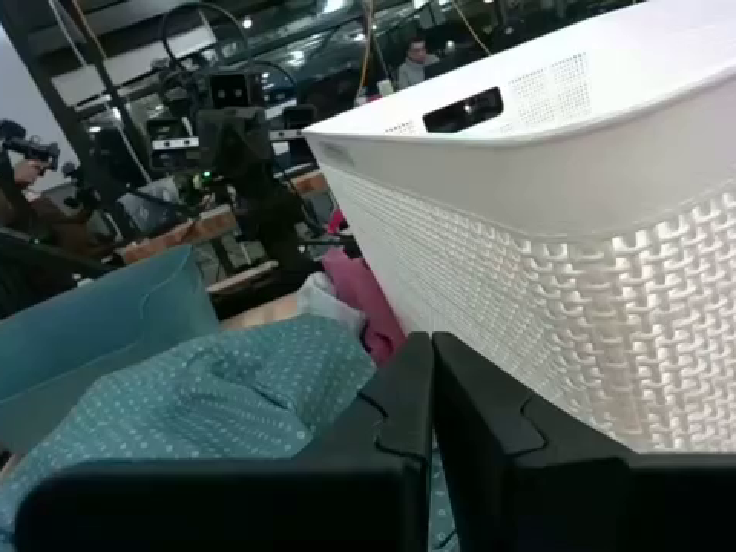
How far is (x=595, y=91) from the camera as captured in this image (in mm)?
444

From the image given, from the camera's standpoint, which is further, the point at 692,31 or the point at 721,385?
the point at 692,31

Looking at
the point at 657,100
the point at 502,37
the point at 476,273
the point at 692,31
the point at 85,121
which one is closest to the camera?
the point at 657,100

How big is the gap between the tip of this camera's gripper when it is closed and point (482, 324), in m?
0.094

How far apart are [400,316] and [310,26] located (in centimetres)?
398.6

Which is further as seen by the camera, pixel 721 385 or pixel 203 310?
pixel 203 310

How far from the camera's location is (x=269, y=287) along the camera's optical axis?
2.440ft

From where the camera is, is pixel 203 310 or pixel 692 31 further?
pixel 203 310

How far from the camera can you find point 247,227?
0.722 m

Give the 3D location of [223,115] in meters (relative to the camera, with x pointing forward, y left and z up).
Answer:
(0.519, 0.148, 0.164)

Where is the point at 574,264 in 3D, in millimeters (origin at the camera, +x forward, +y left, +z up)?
(121, -51, 3)

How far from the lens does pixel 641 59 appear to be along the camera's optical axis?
1.316 feet

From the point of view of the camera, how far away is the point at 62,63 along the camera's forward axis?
289.5 cm

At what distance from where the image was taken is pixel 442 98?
437 millimetres

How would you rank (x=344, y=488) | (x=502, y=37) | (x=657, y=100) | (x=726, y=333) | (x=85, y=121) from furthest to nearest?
1. (x=502, y=37)
2. (x=85, y=121)
3. (x=726, y=333)
4. (x=657, y=100)
5. (x=344, y=488)

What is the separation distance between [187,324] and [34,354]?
9.96 inches

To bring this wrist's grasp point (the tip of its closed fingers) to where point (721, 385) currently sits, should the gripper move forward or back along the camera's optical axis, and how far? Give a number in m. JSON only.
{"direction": "forward", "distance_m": 0.026}

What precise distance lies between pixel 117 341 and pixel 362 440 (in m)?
0.696

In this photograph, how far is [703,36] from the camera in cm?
33.6

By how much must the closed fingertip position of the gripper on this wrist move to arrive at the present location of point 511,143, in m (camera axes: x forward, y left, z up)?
(0.002, -0.016, 0.048)

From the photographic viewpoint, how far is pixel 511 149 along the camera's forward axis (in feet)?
0.363

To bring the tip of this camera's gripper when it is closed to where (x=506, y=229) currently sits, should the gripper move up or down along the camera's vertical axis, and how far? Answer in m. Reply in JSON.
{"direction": "up", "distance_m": 0.031}

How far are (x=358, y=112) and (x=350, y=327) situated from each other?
181 mm

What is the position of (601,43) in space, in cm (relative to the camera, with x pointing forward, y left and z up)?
(43.4, -21.0, 20.8)

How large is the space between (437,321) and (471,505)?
0.195 meters

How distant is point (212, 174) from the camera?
586mm

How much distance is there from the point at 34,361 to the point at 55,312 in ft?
0.220
